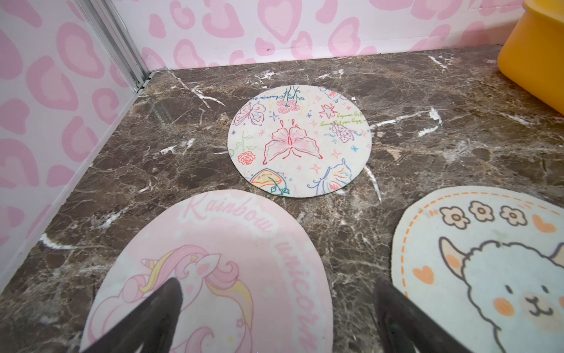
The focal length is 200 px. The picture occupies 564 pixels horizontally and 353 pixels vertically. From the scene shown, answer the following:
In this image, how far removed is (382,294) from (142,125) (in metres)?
0.315

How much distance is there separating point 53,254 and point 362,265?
0.868 ft

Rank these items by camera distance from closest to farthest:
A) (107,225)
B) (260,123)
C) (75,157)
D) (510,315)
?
1. (510,315)
2. (107,225)
3. (260,123)
4. (75,157)

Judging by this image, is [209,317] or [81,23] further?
[81,23]

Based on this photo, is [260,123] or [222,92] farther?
[222,92]

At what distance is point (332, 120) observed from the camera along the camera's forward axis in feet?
0.804

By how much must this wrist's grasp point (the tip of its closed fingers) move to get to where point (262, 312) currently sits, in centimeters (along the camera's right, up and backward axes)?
(-1.1, -3.9, -4.3)

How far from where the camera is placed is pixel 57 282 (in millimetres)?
161

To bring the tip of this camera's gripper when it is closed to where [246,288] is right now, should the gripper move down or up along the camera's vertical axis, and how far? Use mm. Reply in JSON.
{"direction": "down", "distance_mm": 28}

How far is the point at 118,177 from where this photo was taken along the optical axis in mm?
221

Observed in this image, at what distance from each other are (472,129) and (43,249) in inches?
17.61

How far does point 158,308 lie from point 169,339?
0.020 m

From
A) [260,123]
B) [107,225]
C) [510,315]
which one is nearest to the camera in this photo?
[510,315]

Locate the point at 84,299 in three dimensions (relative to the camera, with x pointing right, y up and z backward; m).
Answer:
(-0.149, -0.089, -0.152)

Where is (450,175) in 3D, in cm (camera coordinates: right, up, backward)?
(16.8, 0.0, -19.2)

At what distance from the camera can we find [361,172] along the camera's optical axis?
0.659ft

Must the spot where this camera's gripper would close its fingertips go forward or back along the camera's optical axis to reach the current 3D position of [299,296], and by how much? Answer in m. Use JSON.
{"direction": "forward", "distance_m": 0.047}

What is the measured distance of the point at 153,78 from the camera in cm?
34.5

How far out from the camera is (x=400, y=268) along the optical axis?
147 millimetres

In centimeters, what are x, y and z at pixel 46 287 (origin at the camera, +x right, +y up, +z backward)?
(-18.7, -8.4, -16.0)

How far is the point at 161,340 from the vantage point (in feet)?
0.268

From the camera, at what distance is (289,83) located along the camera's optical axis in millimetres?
305

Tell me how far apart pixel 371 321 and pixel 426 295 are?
0.142 feet

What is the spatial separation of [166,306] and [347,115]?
9.61 inches

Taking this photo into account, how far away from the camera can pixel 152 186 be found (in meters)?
0.209

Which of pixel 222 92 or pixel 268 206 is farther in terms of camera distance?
pixel 222 92

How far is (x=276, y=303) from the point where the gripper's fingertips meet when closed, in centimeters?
5.7
